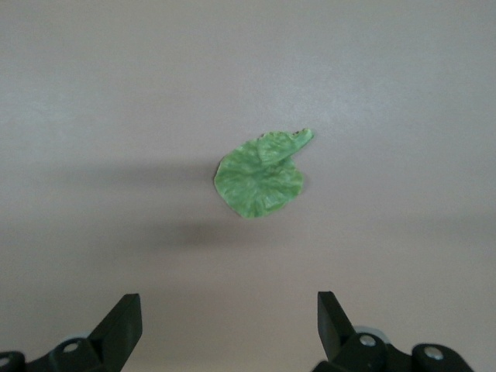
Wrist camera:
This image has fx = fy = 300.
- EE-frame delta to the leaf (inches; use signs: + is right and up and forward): (+0.9, +1.6, +10.2)
